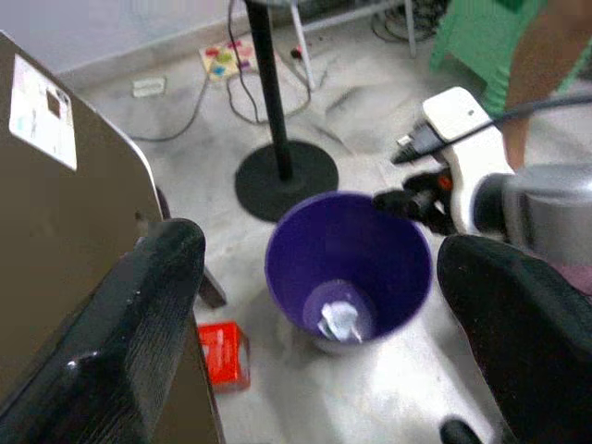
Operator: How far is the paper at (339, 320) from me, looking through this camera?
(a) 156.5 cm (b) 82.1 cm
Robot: b
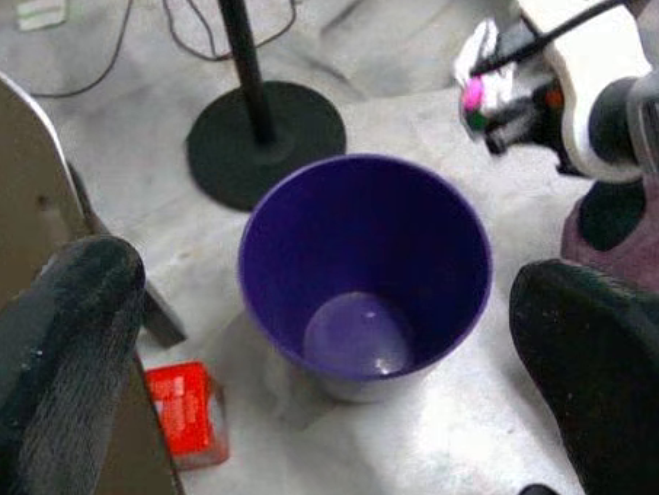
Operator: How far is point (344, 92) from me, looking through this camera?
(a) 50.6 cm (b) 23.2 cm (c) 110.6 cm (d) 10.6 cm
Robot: c
